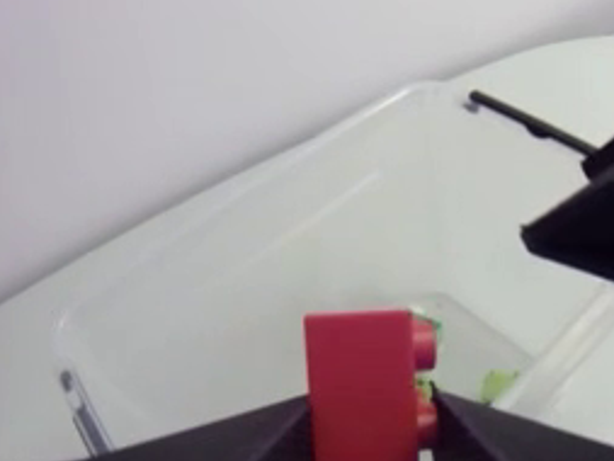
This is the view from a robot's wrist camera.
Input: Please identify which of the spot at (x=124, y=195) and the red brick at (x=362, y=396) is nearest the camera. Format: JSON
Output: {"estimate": "red brick at (x=362, y=396)"}
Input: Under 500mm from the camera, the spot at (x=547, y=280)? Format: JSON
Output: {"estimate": true}
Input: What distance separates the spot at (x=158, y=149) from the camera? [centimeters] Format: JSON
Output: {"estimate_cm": 55.3}
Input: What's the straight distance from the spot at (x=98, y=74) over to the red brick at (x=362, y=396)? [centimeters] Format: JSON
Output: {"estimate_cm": 46.3}
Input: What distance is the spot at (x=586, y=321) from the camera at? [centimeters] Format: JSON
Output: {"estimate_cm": 19.6}
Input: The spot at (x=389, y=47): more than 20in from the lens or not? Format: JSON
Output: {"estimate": true}
